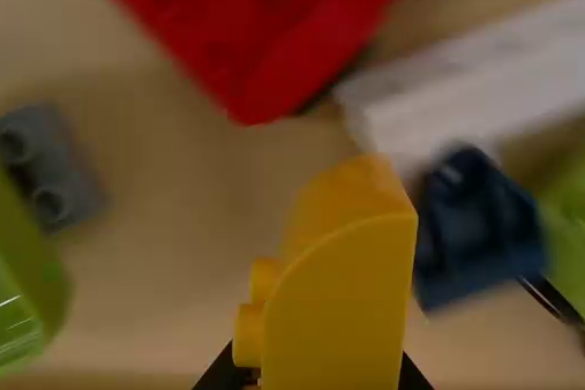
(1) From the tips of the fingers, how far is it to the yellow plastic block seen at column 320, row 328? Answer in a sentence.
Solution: Measured from the fingertips, the yellow plastic block seen at column 320, row 328 is 3 centimeters away.
